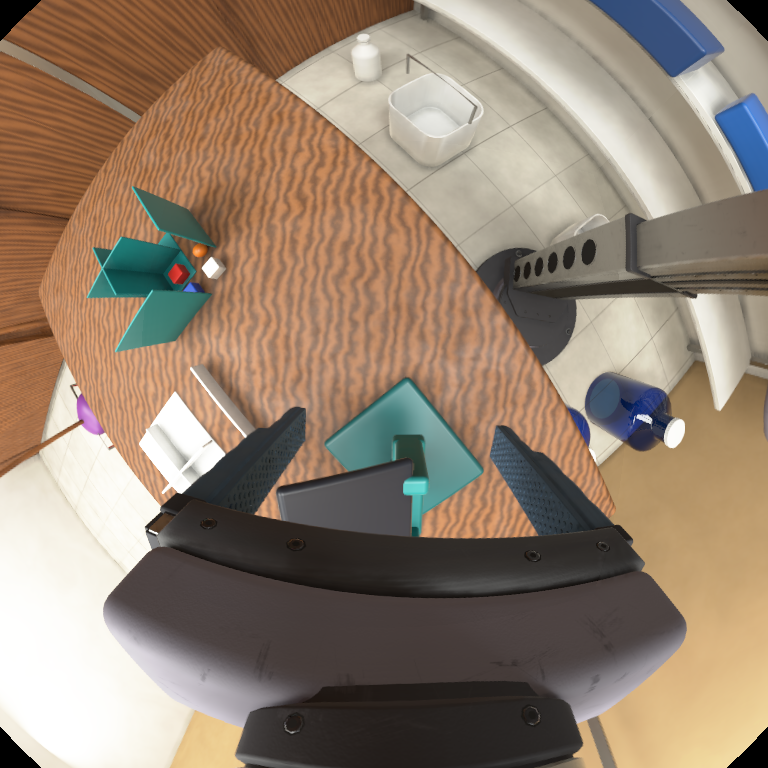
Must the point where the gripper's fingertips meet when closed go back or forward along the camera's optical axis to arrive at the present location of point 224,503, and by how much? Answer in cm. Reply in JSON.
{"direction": "back", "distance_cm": 11.1}

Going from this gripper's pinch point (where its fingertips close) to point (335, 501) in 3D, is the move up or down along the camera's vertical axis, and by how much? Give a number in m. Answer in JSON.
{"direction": "down", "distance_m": 0.052}

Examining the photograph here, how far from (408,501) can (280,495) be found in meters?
0.107

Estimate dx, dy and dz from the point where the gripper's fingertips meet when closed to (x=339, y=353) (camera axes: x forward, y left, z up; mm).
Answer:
(190, 68, 73)

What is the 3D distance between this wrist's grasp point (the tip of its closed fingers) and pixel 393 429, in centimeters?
19.5

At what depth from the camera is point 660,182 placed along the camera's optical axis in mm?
575

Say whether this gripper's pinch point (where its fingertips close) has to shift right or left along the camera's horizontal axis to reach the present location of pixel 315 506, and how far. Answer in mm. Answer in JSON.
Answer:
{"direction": "left", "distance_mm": 60}

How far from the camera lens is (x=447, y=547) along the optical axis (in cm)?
6.8

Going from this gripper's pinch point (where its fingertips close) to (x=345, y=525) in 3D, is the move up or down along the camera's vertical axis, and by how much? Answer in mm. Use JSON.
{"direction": "down", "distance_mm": 75}

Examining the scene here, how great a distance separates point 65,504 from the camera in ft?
4.974

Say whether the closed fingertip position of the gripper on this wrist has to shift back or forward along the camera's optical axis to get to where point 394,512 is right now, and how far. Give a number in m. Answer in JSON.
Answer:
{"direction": "forward", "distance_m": 0.035}

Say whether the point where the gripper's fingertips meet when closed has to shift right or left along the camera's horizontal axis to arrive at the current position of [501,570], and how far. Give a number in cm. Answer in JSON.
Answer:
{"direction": "right", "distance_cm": 1.6}

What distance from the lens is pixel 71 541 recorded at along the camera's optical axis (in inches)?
54.19

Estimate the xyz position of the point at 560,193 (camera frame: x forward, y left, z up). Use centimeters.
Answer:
(100.9, -76.1, 82.1)

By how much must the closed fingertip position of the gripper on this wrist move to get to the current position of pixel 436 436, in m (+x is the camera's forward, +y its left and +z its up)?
(0.193, -0.058, -0.035)

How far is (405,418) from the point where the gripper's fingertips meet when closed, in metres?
0.190

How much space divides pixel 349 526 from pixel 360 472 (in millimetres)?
47

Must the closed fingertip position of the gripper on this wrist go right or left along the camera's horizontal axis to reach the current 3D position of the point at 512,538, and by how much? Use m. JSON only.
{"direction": "right", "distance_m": 0.023}

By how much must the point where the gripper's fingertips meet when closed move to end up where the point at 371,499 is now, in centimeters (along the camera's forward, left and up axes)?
(2.2, 2.1, -5.5)

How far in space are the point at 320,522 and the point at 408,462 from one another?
0.082 metres
